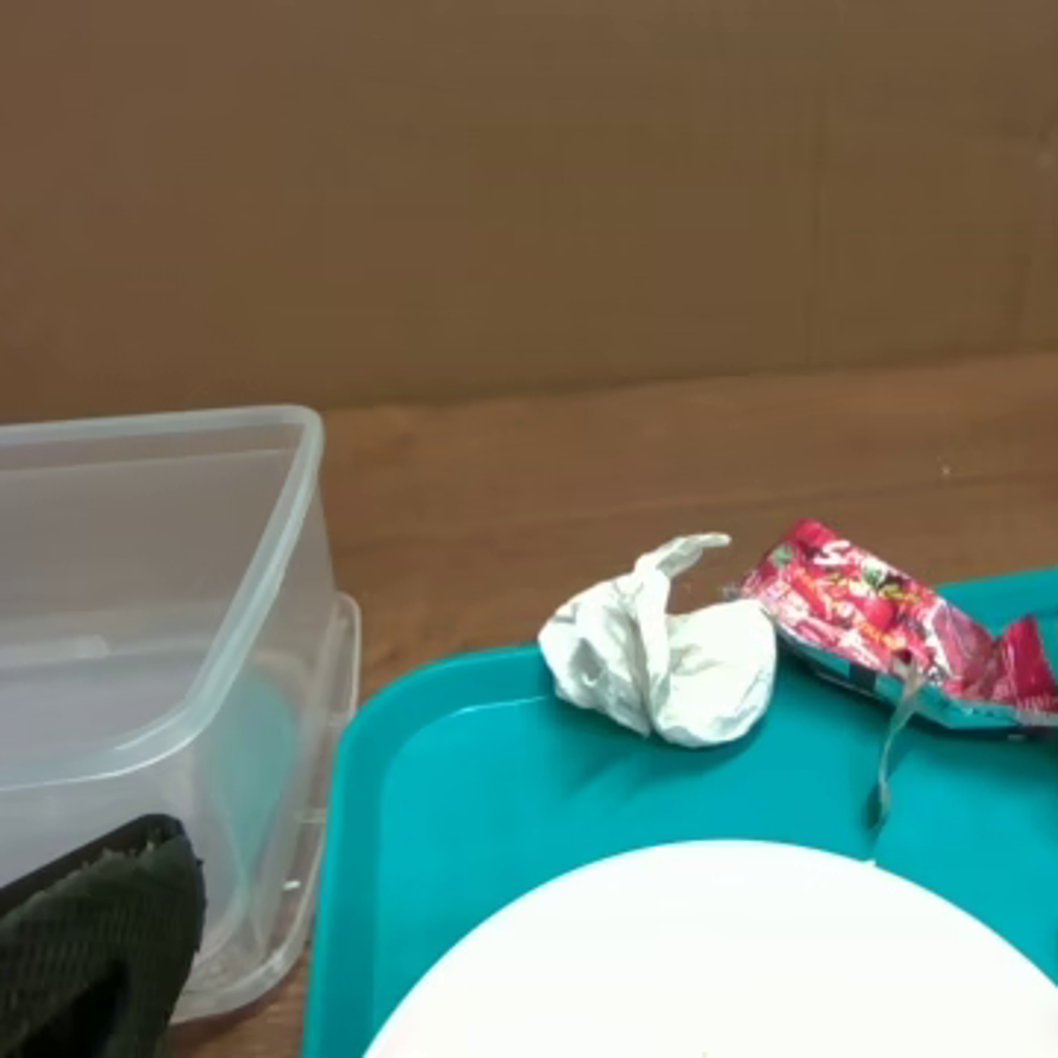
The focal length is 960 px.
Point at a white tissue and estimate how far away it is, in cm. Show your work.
Position in the image: (671, 674)
Opposite edges: (574, 704), (761, 611)
Size in the image = √((761 − 574)² + (704 − 611)²) = 209 px
Real size ≈ 7.5 cm
Depth = focal length × real size / size in the image = 960 × 7.5 / 209 = 34.4 cm
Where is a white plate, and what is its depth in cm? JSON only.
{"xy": [724, 950], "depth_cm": 26.2}
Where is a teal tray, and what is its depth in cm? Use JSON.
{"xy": [501, 789], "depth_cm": 32.6}
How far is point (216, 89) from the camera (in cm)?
51.0
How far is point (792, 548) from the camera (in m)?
0.388
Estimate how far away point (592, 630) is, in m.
0.318
